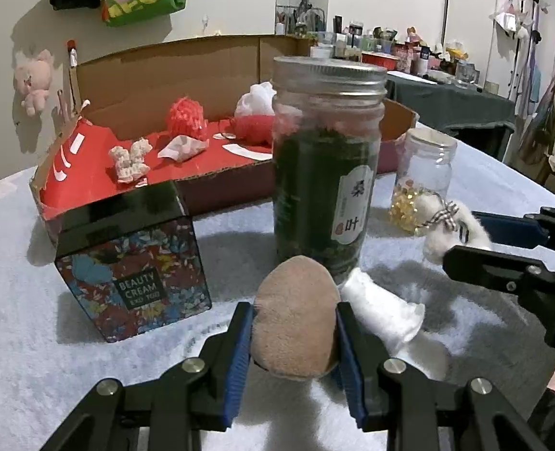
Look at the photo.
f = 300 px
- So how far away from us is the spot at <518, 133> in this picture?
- 185.8 cm.
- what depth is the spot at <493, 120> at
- 119.7 cm.
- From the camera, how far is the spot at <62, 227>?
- 11.7 cm.
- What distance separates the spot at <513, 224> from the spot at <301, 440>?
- 16.8 cm.
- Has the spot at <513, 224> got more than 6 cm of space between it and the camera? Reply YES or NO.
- YES.
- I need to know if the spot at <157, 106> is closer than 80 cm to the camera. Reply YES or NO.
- YES.
